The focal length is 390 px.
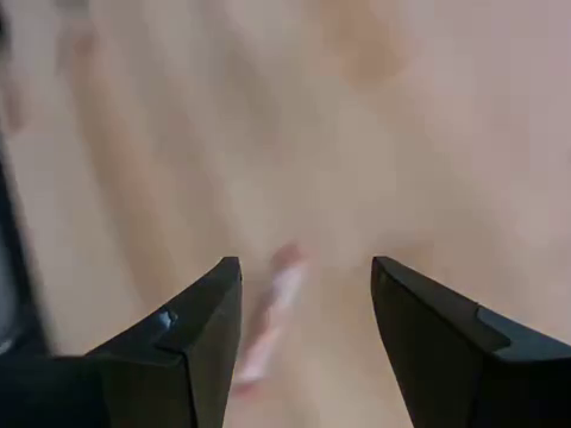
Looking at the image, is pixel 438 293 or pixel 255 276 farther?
pixel 255 276

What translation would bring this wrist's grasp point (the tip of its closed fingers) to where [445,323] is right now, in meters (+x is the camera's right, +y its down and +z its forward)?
(0.020, 0.002, -0.039)

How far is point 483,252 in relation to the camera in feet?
0.652

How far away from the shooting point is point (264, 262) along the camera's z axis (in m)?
0.221

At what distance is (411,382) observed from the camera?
8.5 cm

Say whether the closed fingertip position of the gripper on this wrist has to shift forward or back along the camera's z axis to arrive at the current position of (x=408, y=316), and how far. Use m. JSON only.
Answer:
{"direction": "back", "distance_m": 0.025}

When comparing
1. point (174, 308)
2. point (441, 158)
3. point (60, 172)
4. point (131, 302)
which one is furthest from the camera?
point (60, 172)

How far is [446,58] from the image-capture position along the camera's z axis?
217mm

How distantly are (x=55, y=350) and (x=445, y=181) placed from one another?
25.5 centimetres

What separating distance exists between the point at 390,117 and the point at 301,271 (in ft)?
0.329

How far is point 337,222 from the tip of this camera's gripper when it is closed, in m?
0.110

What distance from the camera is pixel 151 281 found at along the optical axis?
23.4 centimetres

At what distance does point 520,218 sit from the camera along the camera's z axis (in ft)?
0.649

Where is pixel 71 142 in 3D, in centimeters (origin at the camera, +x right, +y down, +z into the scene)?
(-14.6, -4.9, 26.2)

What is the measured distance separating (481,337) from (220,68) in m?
0.227

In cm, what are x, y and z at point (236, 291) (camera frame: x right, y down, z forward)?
(-1.2, 1.8, 9.0)

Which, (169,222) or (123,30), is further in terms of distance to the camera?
(123,30)

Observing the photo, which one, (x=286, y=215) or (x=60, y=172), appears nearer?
(x=286, y=215)

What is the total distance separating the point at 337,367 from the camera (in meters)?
0.205

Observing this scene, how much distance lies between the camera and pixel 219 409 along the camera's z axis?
8.1 cm

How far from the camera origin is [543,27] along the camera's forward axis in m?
0.209

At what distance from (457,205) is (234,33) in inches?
6.75

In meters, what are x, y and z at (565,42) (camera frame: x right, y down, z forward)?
(0.149, -0.091, 0.205)

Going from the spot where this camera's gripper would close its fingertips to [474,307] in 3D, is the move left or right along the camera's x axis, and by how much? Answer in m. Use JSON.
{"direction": "right", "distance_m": 0.028}

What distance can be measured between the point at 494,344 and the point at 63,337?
0.839 ft

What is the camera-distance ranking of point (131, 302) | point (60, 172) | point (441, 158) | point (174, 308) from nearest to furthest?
point (174, 308), point (441, 158), point (131, 302), point (60, 172)

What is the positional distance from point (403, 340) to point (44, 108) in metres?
0.290
